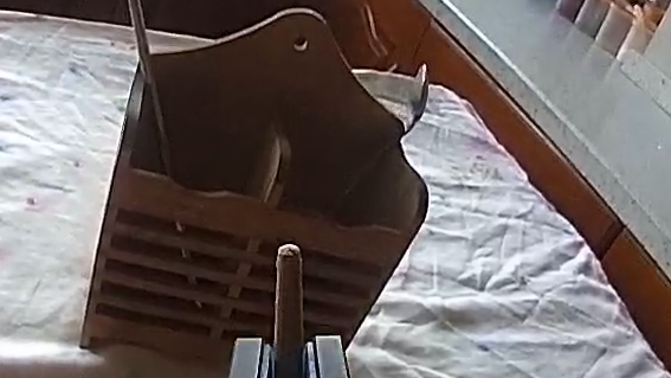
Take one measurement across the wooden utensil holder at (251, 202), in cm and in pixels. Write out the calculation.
Real size ~ 14.6 cm
Edges: (115, 166), (425, 215)
Apparent size = sqrt((425 - 115)**2 + (215 - 166)**2) = 314 px
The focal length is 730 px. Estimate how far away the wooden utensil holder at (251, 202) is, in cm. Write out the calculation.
Depth = focal length * real size / apparent size = 730 * 14.6 / 314 = 33.9 cm
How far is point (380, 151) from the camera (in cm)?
38.1
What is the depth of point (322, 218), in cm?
33.9
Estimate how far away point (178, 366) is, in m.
0.38
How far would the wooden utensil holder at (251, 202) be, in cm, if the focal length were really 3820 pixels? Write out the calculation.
Depth = focal length * real size / apparent size = 3820 * 14.6 / 314 = 177.6 cm
